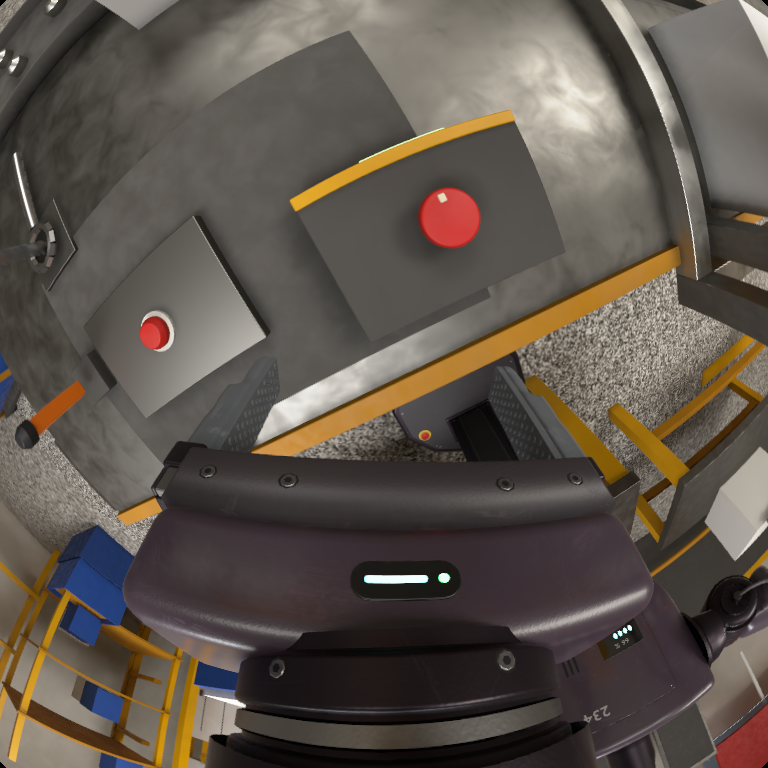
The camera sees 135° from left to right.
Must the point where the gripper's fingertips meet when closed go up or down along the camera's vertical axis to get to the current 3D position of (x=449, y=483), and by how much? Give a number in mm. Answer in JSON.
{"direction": "down", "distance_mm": 26}

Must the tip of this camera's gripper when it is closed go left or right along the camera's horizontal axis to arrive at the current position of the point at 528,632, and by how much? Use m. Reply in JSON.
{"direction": "right", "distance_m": 0.023}

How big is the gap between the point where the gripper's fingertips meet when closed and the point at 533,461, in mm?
97

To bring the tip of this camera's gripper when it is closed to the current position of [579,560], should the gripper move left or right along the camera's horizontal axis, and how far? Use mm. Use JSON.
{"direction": "right", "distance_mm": 38}

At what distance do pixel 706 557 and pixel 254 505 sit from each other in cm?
415.1

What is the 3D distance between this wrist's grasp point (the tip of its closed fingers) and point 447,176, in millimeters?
248

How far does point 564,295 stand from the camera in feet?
1.303

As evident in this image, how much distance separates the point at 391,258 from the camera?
0.319 meters

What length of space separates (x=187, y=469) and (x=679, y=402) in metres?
2.680

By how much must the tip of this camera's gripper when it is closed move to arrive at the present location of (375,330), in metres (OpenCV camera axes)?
(-0.011, -0.056, 0.189)

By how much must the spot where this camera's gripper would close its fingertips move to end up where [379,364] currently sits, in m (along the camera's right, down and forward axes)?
(-0.007, -0.023, 0.262)

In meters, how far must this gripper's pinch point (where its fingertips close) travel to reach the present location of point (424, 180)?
0.239

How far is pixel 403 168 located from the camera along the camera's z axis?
276 millimetres

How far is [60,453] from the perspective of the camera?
1470 mm

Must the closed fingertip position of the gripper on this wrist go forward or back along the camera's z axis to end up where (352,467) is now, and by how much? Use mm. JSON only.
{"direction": "back", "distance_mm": 89}

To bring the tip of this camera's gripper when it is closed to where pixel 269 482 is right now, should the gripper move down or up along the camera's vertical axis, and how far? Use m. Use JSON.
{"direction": "down", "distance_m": 0.025}

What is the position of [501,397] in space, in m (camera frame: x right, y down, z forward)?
(0.057, 0.007, 0.151)

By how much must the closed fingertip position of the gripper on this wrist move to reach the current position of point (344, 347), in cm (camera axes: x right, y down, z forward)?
(-5.2, -4.4, 24.6)

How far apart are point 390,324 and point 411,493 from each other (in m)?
0.297

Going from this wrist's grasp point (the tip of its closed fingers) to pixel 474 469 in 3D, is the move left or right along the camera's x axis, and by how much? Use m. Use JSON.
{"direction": "right", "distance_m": 0.021}
